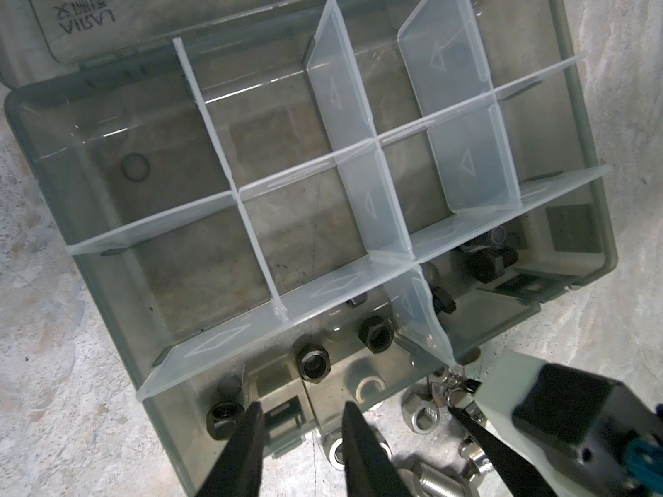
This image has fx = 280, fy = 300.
If the small dark nut at (223,415) and the small round nut at (420,411) traded places, would the small round nut at (420,411) end up to the left or right of the small dark nut at (223,415)?
Answer:
left
If you kept only the pixel columns with index below width / 2, would the small dark nut at (223,415) still be visible?
Answer:
yes
